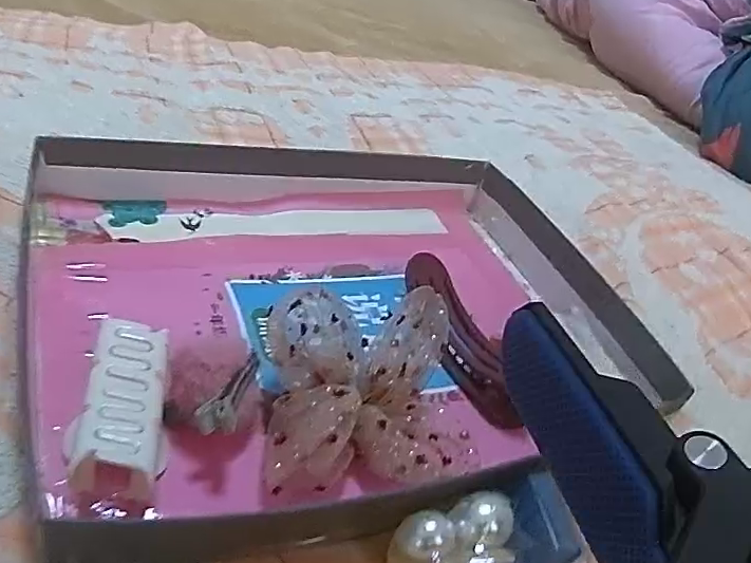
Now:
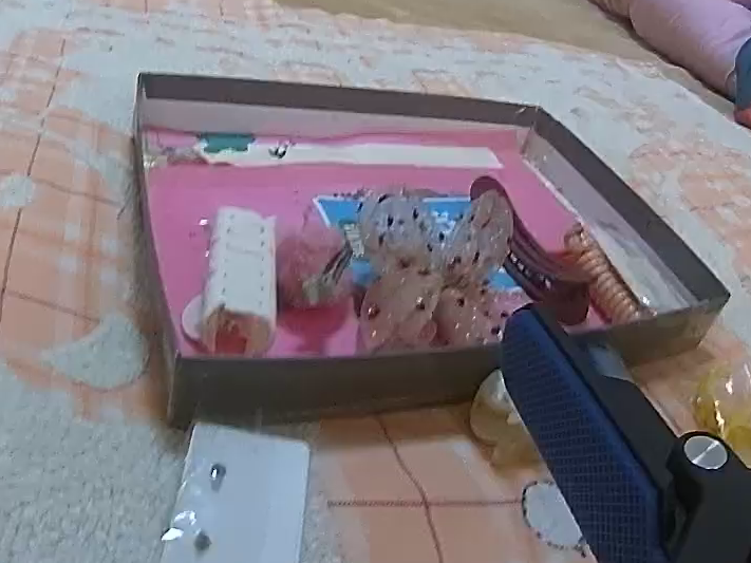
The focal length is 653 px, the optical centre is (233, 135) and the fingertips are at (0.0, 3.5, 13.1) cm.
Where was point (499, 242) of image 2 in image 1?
[431, 347]
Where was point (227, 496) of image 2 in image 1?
out of view
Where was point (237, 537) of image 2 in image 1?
out of view
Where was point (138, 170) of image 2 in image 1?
[27, 255]
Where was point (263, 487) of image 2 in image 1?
out of view
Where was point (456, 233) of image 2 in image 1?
[382, 338]
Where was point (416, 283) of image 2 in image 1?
[330, 405]
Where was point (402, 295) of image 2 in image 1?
[313, 420]
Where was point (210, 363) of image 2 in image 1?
[77, 525]
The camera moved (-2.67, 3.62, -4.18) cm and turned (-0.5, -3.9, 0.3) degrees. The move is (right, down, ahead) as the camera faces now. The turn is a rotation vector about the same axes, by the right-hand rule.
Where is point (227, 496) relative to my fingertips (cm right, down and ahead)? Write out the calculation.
In image 1: out of view, so can't triangulate
Estimated depth ≈ 17.9 cm
Right of the camera ≈ -0.2 cm
Down from the camera ≈ 11.1 cm
Offset = (right, down, depth) - fingertips = (-0.2, 11.1, 17.9) - (0.0, 3.5, 13.1) = (-0.2, 7.6, 4.8) cm
Is that point where the fingertips would close? no
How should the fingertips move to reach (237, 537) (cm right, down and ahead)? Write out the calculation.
In image 1: out of view, so can't triangulate
Estimated depth ≈ 16.7 cm
Right of the camera ≈ 0.1 cm
Down from the camera ≈ 11.9 cm
Offset = (right, down, depth) - fingertips = (0.1, 11.9, 16.7) - (0.0, 3.5, 13.1) = (0.1, 8.4, 3.6) cm
Is that point where the fingertips would close? no
